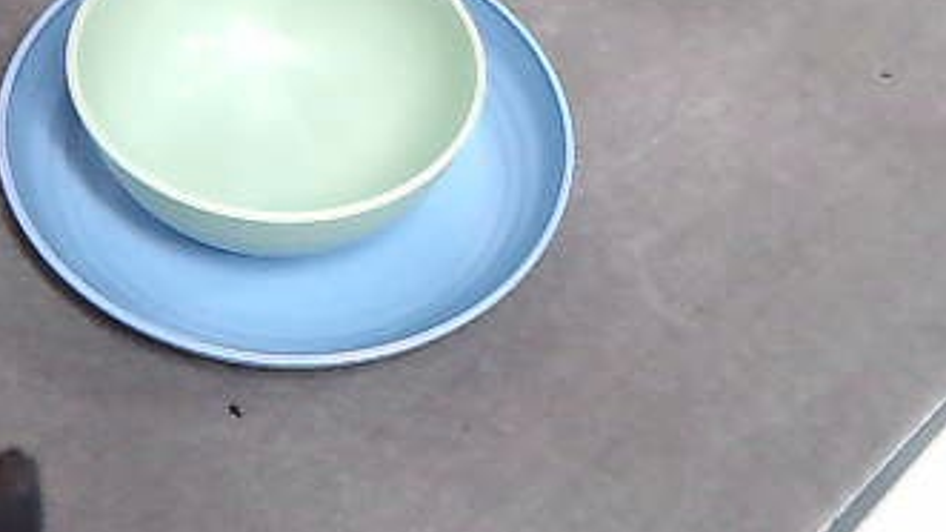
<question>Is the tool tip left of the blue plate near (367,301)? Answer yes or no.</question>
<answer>No.</answer>
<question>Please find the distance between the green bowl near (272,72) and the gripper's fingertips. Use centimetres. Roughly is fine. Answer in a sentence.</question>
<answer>Right now, the green bowl is 39 cm from the gripper tips.</answer>
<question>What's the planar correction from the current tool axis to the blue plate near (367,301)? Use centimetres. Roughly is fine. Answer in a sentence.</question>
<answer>It's 5 cm left and 13 cm down in the gripper's frame.</answer>
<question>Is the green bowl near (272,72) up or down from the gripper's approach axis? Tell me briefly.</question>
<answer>It's down.</answer>
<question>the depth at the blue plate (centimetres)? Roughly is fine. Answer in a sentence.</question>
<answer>The blue plate appears at a camera distance of 44 cm.</answer>
